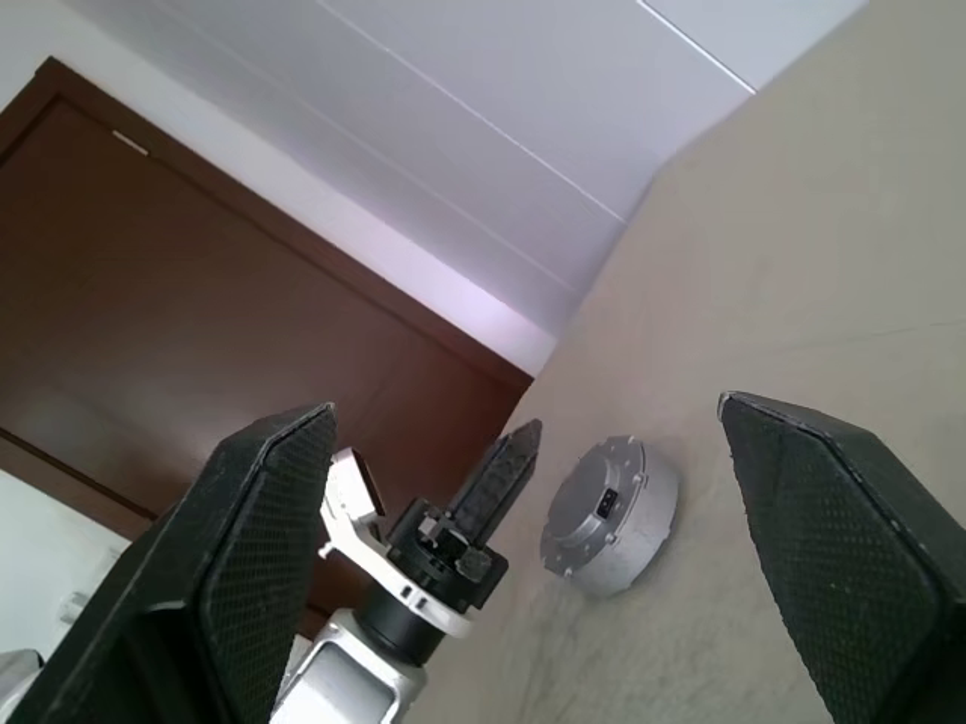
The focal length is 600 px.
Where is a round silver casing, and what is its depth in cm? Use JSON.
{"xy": [612, 509], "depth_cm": 32.8}
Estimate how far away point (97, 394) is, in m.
0.998
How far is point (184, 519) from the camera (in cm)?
6.5
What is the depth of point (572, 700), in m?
0.315
